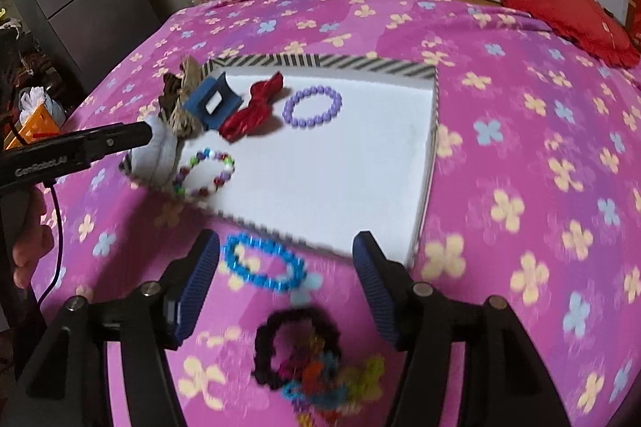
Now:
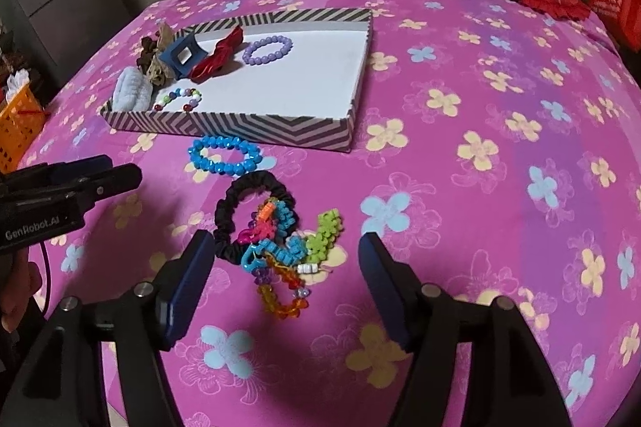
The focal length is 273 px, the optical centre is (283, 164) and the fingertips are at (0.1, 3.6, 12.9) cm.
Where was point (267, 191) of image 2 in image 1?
[312, 325]
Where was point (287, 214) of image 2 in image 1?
[333, 363]
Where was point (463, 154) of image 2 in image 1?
[515, 284]
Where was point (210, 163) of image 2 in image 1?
[246, 272]
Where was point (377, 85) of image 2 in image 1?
[440, 180]
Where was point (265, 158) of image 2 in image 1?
[310, 274]
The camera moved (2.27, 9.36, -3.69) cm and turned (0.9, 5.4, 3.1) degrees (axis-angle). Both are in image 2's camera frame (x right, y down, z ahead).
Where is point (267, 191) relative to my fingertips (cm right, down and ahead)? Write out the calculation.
Match in image 1: (312, 325)
Lens distortion: too large to triangulate
Depth by eye ≈ 20.3 cm
Right of the camera = (x - centre x) × depth / focal length = (267 - 283) × 20.3 / 273 = -1.2 cm
Down from the camera = (y - centre y) × depth / focal length = (191 - 164) × 20.3 / 273 = 2.0 cm
From the fingertips = (right, down, depth) - fingertips = (-1.2, 2.0, 20.3) - (0.1, 3.6, 12.9) = (-1.3, -1.6, 7.4) cm
Between the fingers? no
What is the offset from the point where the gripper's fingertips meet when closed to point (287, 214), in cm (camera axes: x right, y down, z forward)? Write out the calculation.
Match in image 1: (333, 363)
Lens distortion: too large to triangulate
Depth by eye ≈ 17.5 cm
Right of the camera = (x - centre x) × depth / focal length = (287 - 283) × 17.5 / 273 = 0.3 cm
Down from the camera = (y - centre y) × depth / focal length = (214 - 164) × 17.5 / 273 = 3.2 cm
From the fingertips = (right, down, depth) - fingertips = (0.3, 3.2, 17.5) - (0.1, 3.6, 12.9) = (0.2, -0.4, 4.6) cm
Between the fingers? no
